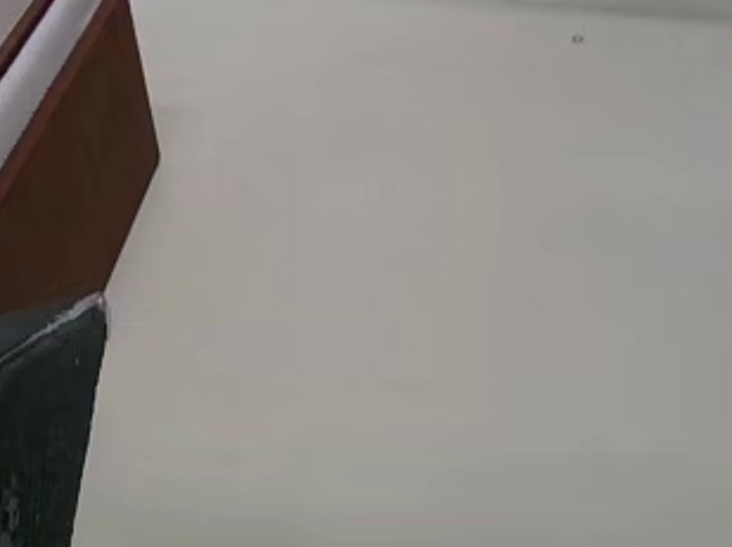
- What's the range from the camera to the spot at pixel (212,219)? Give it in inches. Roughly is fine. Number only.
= 9
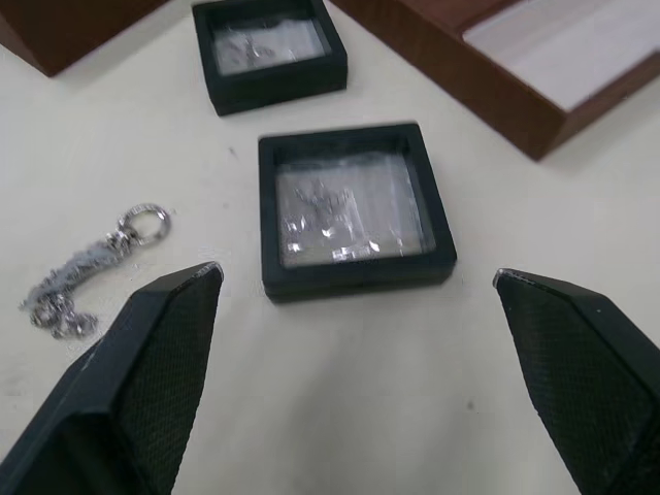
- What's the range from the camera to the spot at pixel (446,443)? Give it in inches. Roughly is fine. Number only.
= 5
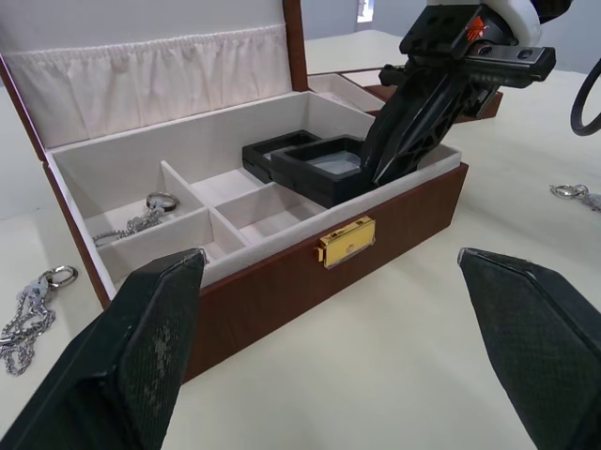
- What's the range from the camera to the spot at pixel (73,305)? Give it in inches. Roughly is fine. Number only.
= 8
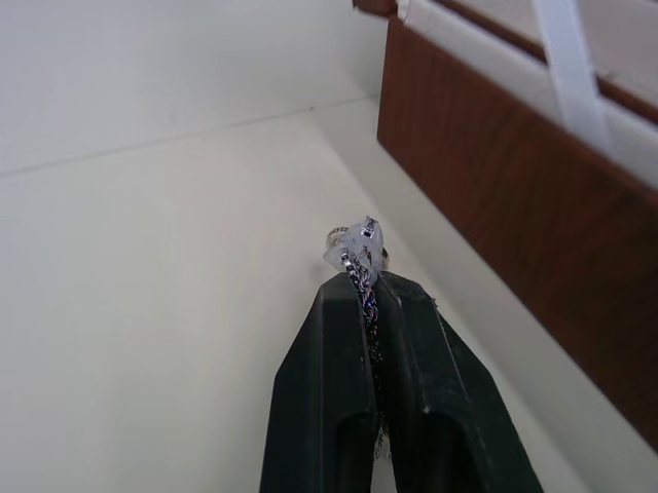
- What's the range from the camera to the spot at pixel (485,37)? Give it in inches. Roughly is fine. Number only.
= 4
